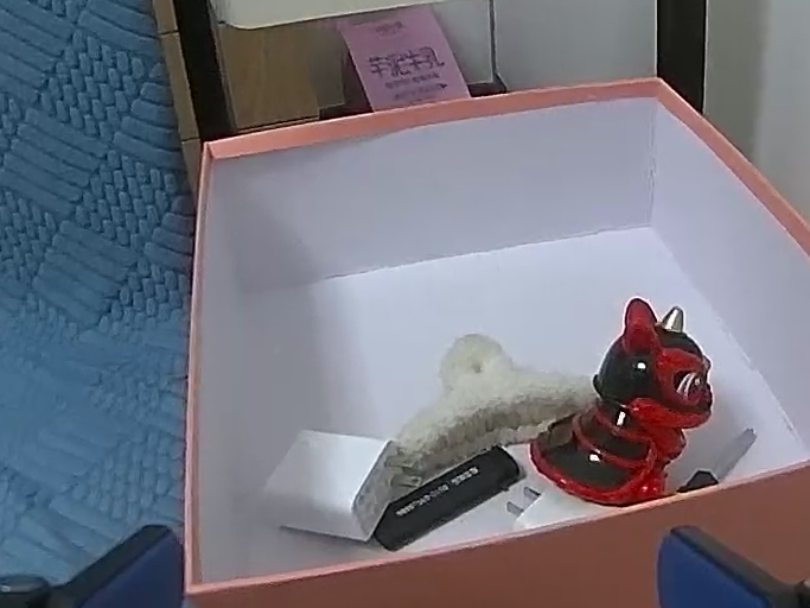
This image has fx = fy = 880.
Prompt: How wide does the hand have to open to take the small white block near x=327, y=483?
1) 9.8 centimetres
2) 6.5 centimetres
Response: 2

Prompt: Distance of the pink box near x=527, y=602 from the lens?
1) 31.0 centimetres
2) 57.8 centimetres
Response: 1

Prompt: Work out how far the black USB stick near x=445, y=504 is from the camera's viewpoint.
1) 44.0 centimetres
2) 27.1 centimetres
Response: 1

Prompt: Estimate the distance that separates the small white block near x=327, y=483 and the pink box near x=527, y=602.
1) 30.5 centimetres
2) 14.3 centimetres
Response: 2

